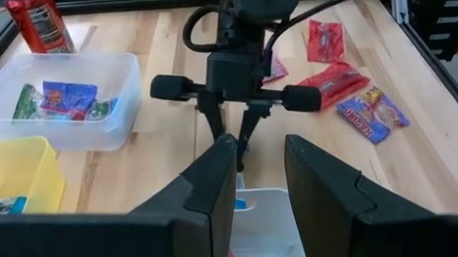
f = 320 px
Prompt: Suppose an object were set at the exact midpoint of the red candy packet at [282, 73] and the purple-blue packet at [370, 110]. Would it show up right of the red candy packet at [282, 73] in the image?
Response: yes

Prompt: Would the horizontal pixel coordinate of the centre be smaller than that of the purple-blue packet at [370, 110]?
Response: yes

